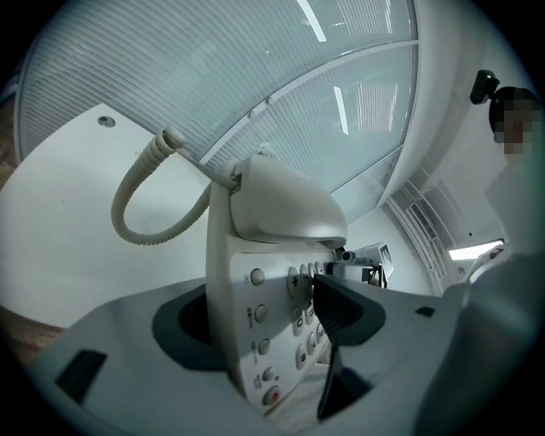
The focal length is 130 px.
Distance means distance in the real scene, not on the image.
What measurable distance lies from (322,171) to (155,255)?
3.601 ft

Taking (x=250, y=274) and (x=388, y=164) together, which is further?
(x=388, y=164)

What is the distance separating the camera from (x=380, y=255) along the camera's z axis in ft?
0.599

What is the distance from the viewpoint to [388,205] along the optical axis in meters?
2.691

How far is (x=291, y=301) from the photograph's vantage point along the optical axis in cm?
7.4

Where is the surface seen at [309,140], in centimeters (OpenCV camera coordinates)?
(22.0, -45.6, 69.6)

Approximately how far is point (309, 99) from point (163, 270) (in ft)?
2.773

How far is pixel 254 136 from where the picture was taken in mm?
572

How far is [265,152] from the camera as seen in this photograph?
392mm

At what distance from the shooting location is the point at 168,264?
225 mm

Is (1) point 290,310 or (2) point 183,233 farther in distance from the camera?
(2) point 183,233

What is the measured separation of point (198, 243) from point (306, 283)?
33.1 cm

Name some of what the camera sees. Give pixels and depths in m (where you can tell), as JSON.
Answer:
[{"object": "handset", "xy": [284, 205]}, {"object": "curly cord", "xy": [120, 205]}, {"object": "star key", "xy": [295, 279], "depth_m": 0.081}]

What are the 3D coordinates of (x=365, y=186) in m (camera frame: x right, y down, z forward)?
(1.294, -0.412, 1.547)

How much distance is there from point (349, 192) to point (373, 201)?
1439 millimetres

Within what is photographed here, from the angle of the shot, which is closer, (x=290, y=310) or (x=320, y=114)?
(x=290, y=310)

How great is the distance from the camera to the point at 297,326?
7.4 cm

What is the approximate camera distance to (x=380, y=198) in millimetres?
2374
